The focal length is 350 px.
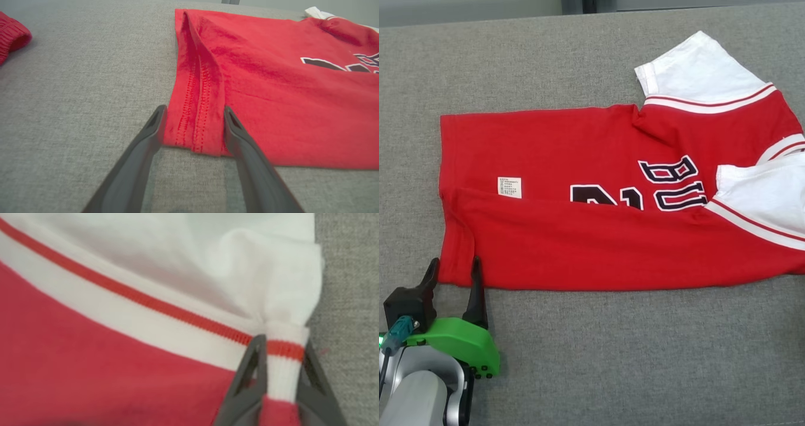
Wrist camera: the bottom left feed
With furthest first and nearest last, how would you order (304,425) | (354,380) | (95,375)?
(95,375)
(354,380)
(304,425)

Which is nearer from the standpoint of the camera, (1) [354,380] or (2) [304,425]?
(2) [304,425]

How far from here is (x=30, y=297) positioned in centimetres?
12.9

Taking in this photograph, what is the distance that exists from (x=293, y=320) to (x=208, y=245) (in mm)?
36

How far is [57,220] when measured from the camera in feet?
0.399

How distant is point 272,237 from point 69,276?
6.8 centimetres

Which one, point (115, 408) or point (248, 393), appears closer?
point (248, 393)

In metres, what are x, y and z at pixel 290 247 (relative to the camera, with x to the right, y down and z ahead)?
(0.030, -0.021, 0.099)

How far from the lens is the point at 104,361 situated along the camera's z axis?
112mm

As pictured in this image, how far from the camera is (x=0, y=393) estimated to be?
0.388 feet

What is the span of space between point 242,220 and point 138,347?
54mm

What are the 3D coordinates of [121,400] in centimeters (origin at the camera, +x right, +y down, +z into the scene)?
(-1.8, 2.3, 10.2)

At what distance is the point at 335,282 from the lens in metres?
0.106

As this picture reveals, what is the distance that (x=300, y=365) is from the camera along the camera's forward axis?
0.269ft

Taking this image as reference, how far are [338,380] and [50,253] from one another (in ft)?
0.333

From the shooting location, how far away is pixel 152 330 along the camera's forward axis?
111 millimetres

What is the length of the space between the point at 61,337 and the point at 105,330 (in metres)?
0.015

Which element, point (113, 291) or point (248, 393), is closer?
point (248, 393)

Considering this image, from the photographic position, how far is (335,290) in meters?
0.105

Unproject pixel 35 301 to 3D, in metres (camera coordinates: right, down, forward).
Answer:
(-0.050, -0.006, 0.128)

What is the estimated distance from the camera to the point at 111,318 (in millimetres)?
117

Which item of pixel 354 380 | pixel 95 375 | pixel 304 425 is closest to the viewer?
pixel 304 425

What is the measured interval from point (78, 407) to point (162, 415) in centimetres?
2.5
